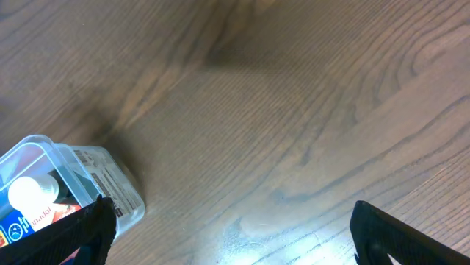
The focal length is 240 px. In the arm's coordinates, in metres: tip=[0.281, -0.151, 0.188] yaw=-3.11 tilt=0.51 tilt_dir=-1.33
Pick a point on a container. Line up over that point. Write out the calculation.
Container: pixel (82, 166)
Spot straight below the gripper: (252, 172)
Gap right in the image: about -0.166 m
Gap up in the image: about 0.009 m
Image right, in the arm's axes = (cos(yaw), sin(yaw)) = (cos(-3.11), sin(-3.11)) = (-1.000, -0.032)
Image up, in the arm's axes = (-sin(yaw), cos(yaw)) = (0.032, -1.000)
Move = gap right * image right + gap up * image up = -0.166 * (-1.000, -0.032) + 0.009 * (0.032, -1.000) = (0.166, -0.004) m
Target = tip + move = (0.281, -0.151) + (0.166, -0.004) = (0.447, -0.155) m
Length of the move = sqrt(0.166^2 + (-0.004)^2) = 0.166 m
Lined up before the move (within 0.02 m)? 0.166 >= 0.02, so no
